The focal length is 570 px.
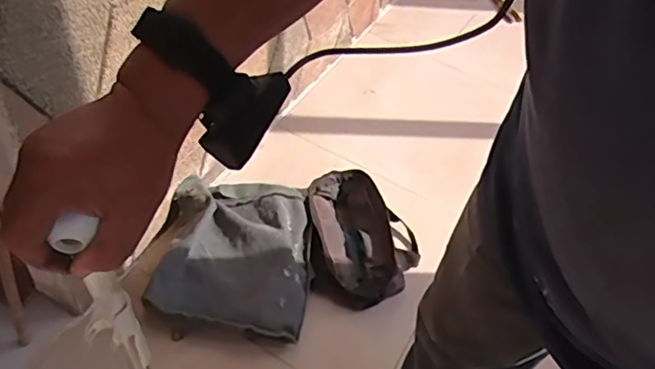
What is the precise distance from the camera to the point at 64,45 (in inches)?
31.77

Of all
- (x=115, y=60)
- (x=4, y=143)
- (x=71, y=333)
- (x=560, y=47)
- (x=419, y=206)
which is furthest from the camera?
(x=419, y=206)

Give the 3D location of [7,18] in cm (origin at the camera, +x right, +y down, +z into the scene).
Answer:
(-40.6, -21.2, 69.8)

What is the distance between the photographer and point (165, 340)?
1156mm

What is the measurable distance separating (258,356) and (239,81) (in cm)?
89.1

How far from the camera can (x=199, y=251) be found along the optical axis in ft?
4.11

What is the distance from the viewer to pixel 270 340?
117.3 cm

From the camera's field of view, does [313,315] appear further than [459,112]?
No

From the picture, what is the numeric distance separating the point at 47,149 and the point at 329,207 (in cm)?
107.7

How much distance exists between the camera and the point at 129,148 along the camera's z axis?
341 millimetres

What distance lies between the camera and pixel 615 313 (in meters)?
0.34

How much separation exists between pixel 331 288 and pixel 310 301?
7.6 centimetres

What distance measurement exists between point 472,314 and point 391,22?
1.46m

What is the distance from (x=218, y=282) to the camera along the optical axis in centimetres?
119.7

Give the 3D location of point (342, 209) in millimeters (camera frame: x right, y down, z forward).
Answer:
(34, 60, 1395)

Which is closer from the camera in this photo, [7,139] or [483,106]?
[7,139]

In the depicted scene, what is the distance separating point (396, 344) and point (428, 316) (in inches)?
18.26

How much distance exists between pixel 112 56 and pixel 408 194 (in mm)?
993

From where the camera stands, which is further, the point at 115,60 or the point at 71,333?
the point at 71,333

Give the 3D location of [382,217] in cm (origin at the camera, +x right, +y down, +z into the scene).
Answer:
(13.0, 8.1, 139.1)

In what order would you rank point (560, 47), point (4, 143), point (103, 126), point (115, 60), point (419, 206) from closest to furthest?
point (560, 47), point (103, 126), point (4, 143), point (115, 60), point (419, 206)

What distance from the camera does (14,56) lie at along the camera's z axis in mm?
731

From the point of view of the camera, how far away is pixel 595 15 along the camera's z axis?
0.23 m
